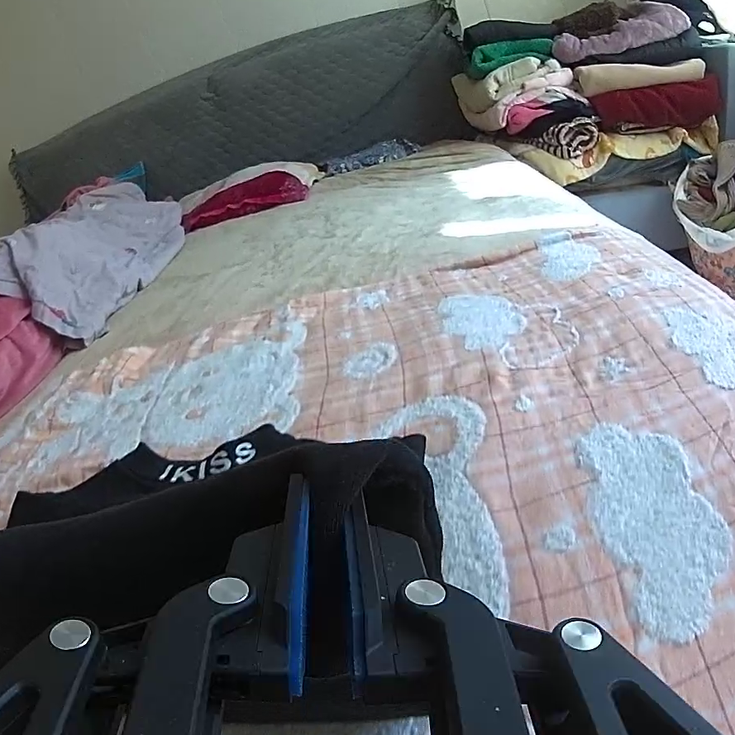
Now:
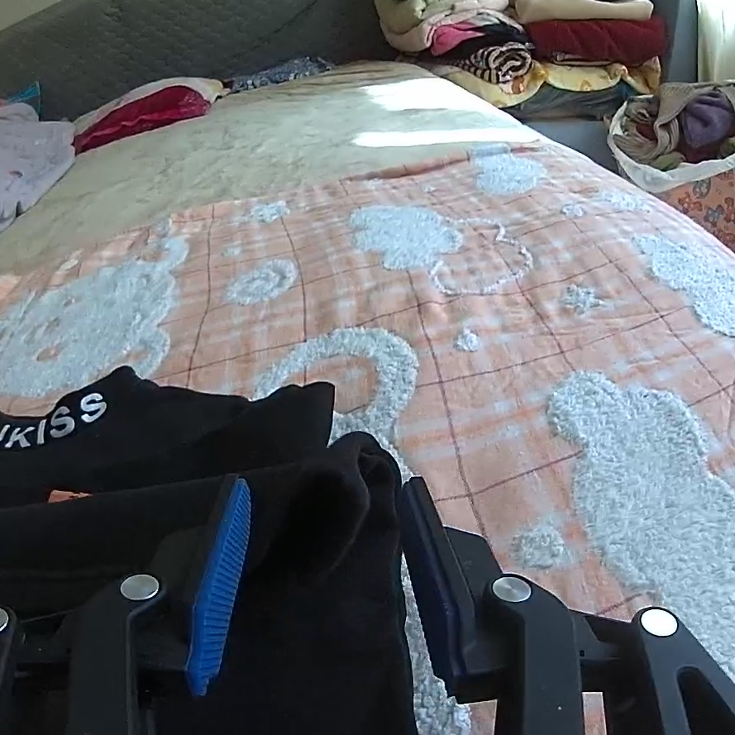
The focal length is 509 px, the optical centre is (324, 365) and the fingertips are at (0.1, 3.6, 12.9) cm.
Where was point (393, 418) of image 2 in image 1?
[466, 459]
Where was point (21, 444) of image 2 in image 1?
[185, 479]
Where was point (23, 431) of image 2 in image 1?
[186, 470]
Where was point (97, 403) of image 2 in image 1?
[247, 450]
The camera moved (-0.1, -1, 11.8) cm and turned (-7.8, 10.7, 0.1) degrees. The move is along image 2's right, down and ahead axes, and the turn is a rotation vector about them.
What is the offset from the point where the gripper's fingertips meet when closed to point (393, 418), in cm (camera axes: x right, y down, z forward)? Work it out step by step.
Same point in image 1: (466, 459)
Lens distortion: too large to triangulate
Estimated depth: about 26.7 cm
Right of the camera = (x - centre x) * depth / focal length = (393 - 324) * 26.7 / 509 = 3.6 cm
Down from the camera = (y - centre y) * depth / focal length = (418 - 365) * 26.7 / 509 = 2.8 cm
From the fingertips = (right, down, depth) - fingertips = (3.6, 2.8, 26.7) - (0.1, 3.6, 12.9) = (3.5, -0.8, 13.8) cm
Would closing now pinch that exact spot? no
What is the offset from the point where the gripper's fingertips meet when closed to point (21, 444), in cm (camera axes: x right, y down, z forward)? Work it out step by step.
Same point in image 1: (185, 479)
Lens distortion: too large to triangulate
Estimated depth: about 29.1 cm
Right of the camera: about -20.0 cm
Down from the camera: about 5.2 cm
From the fingertips = (right, down, depth) - fingertips = (-20.0, 5.2, 29.1) - (0.1, 3.6, 12.9) = (-20.1, 1.6, 16.2) cm
Would closing now pinch that exact spot? no
